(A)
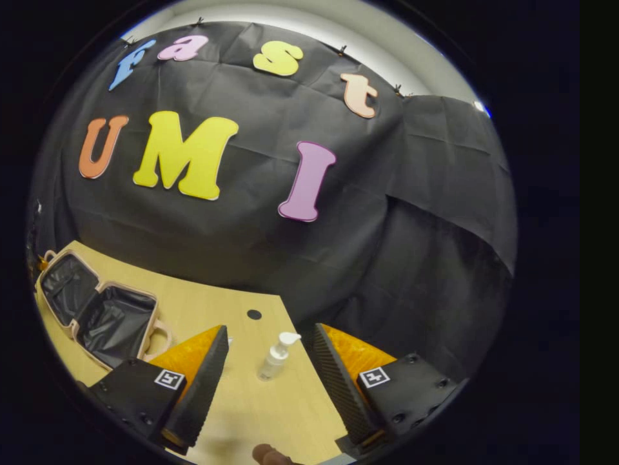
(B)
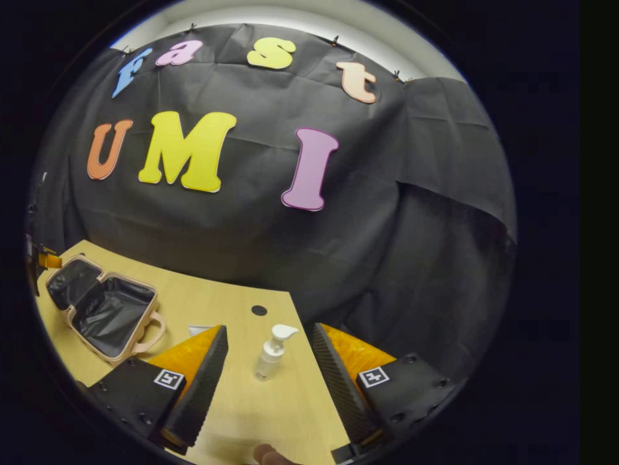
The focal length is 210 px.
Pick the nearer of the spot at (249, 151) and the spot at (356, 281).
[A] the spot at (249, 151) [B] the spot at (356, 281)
[A]
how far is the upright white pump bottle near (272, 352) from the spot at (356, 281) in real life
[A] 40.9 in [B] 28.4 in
[B]
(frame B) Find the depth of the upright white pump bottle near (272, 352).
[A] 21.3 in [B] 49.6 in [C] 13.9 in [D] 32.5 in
[C]
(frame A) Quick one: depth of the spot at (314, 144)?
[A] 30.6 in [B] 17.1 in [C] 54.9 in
[A]
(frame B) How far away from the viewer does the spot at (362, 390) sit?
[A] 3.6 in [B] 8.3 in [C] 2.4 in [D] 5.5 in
[C]
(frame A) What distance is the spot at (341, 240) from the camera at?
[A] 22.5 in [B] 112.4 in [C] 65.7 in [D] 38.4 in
[D]
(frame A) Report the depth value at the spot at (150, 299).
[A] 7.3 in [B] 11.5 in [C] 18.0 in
[C]
